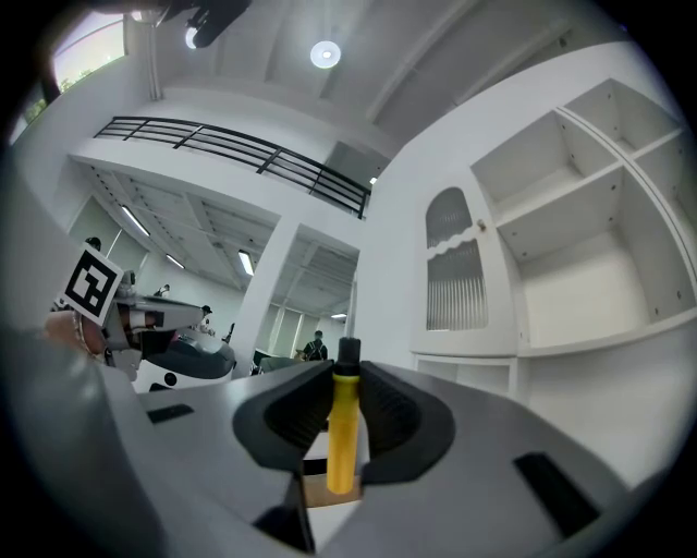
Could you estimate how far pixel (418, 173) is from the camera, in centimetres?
around 127.0 cm

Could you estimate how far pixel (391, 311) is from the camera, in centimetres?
around 100.3 cm

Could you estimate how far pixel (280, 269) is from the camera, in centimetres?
around 148.0 cm

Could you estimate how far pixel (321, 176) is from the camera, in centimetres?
around 223.3 cm

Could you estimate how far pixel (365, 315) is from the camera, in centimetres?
around 129.2 cm

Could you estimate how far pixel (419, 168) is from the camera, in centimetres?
around 128.0 cm

